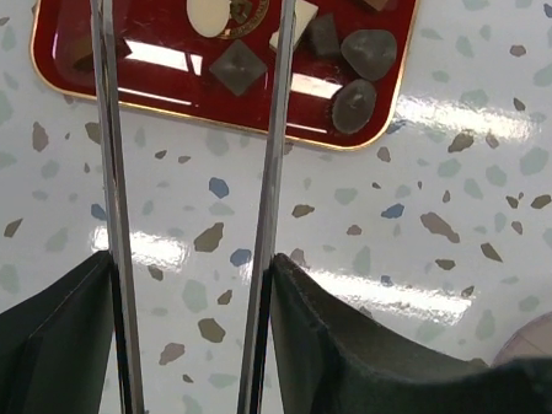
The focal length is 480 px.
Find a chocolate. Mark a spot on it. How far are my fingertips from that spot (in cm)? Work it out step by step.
Where the fingertips would meet: pixel (191, 260), depth ~ 14.8 cm
Chocolate: pixel (208, 5), depth ~ 30.2 cm
Forward = object depth - fingertip depth = 30.2 - 14.8 = 15.4 cm
Right of the fingertips ~ 0.2 cm
Down from the fingertips ~ -13.5 cm
Distance = sqrt(forward**2 + right**2 + down**2) = sqrt(15.4**2 + 0.2**2 + (-13.5)**2) = 20.5 cm
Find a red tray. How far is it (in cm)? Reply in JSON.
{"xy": [161, 17], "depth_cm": 32.4}
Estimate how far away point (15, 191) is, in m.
0.343
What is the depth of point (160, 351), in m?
0.346
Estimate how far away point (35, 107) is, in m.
0.337
